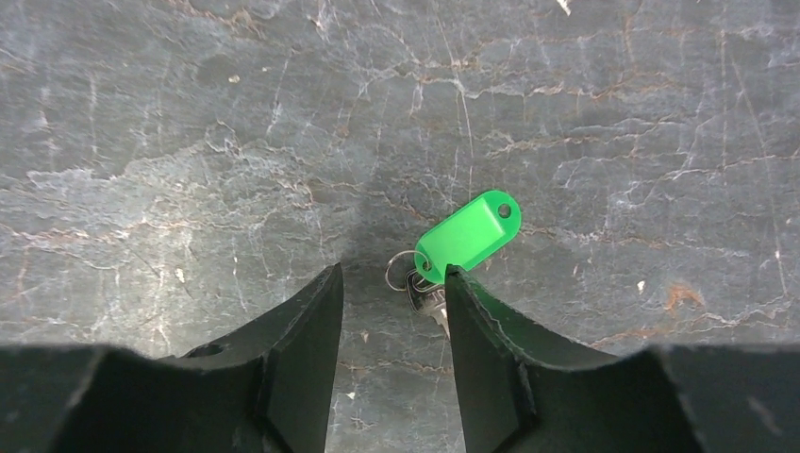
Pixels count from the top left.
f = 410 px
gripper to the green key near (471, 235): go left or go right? right
